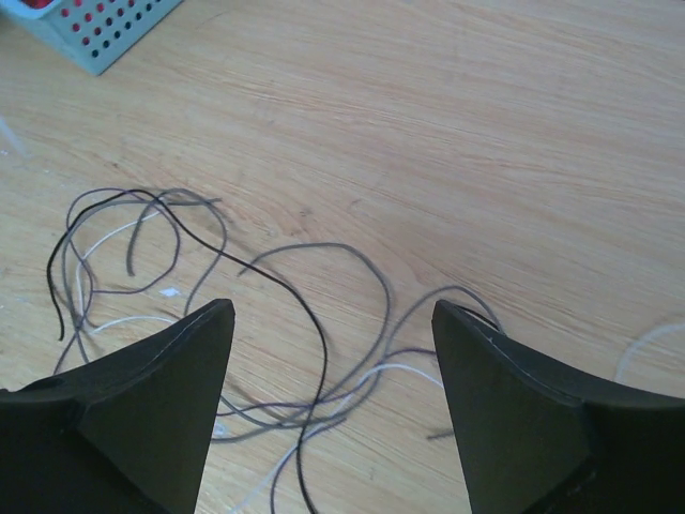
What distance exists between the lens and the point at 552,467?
0.068 m

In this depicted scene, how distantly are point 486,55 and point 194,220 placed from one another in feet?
1.058

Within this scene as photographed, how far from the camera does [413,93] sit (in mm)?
401

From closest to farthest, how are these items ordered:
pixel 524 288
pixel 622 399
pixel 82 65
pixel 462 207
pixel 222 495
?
1. pixel 622 399
2. pixel 222 495
3. pixel 524 288
4. pixel 462 207
5. pixel 82 65

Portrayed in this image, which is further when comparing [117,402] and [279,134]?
[279,134]

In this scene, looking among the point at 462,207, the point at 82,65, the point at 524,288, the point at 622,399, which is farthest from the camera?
the point at 82,65

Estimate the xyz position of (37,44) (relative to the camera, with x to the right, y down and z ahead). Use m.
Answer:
(-0.331, -0.232, 0.449)

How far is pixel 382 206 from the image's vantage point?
0.362 meters

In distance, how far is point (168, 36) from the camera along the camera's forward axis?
0.443m

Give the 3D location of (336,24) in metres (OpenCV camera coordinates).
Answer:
(-0.009, -0.246, 0.437)

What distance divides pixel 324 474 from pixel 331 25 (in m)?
0.421

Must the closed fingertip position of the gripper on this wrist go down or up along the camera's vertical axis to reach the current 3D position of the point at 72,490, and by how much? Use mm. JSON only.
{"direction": "down", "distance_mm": 17}

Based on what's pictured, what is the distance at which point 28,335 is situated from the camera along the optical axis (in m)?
0.338

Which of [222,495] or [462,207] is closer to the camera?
[222,495]

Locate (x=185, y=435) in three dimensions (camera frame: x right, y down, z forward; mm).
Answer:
(-39, 43, 103)

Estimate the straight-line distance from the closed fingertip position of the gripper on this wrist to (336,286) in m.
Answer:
0.190

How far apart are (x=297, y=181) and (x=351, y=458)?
0.229 metres

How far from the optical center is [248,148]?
39.0 cm

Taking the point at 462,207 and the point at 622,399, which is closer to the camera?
the point at 622,399

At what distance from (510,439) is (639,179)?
36.6cm

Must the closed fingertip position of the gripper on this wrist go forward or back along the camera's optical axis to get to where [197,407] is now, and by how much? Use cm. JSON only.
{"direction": "back", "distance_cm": 3.7}

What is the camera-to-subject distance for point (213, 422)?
0.127 meters

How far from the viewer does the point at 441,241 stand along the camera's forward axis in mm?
348

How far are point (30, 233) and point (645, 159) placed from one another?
0.547 metres

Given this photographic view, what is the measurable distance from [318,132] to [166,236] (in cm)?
16.5

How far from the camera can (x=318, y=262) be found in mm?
347

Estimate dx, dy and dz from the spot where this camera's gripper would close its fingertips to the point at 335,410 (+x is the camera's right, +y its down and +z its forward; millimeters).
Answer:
(-1, 92, 157)
